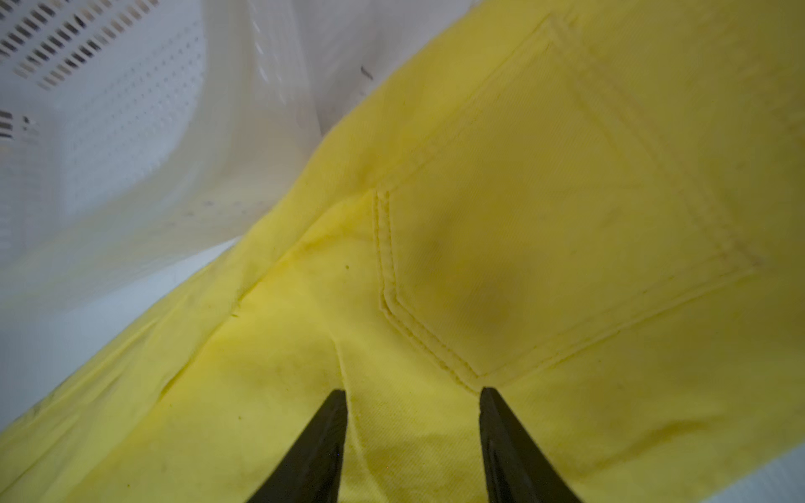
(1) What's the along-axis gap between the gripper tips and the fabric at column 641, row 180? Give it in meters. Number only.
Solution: 0.055
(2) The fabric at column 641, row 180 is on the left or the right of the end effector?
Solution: right
